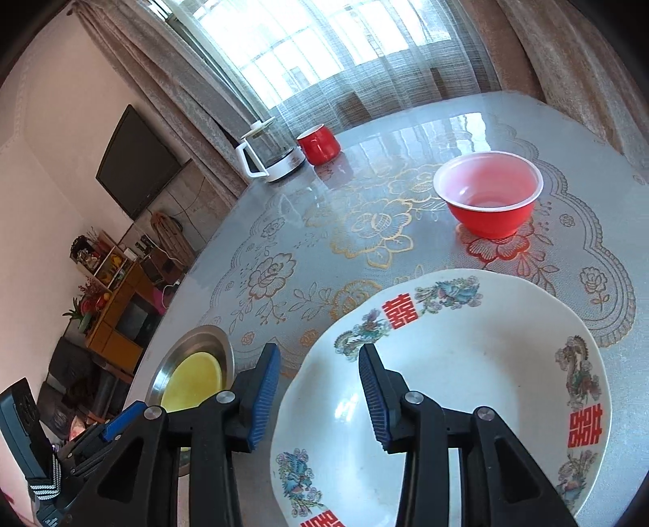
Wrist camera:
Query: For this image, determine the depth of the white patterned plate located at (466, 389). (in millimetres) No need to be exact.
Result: 125 millimetres
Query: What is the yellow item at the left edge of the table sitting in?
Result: The yellow item is in a round metal bowl.
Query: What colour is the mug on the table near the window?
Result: Red
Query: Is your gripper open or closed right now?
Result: Open
